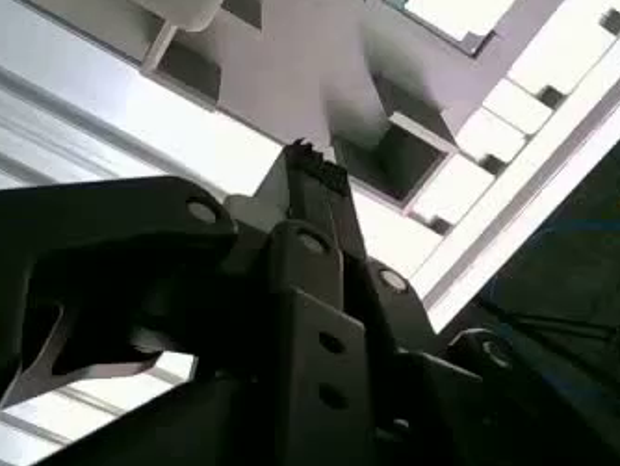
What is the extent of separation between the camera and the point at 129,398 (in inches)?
16.44

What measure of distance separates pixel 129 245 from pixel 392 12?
8.81 inches

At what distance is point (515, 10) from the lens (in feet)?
1.024

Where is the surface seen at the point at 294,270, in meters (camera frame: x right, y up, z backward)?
(-0.003, -0.006, -0.114)

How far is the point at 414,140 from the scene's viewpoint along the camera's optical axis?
32.4 centimetres

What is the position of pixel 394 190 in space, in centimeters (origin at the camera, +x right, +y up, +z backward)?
(3.6, 1.8, -32.4)

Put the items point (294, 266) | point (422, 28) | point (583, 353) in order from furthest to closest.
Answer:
point (583, 353)
point (422, 28)
point (294, 266)

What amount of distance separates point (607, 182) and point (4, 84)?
1132mm

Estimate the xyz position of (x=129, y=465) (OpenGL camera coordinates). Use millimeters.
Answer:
(-18, -23, -71)

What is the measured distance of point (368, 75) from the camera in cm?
32.3

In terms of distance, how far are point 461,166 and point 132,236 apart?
274 mm

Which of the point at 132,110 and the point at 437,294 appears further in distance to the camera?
the point at 437,294

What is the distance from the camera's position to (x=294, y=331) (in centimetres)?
9.5

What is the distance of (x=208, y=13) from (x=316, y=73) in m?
0.154

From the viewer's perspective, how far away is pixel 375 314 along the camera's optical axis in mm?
121

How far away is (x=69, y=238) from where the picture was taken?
95 millimetres

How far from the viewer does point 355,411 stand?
0.284 ft

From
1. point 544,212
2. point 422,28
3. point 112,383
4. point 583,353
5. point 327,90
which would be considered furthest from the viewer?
point 583,353

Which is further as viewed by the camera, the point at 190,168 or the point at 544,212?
the point at 544,212

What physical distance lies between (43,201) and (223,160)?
0.248 m

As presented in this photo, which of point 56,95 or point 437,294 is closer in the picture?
point 56,95

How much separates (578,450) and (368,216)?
0.881 ft

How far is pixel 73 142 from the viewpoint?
1.099ft
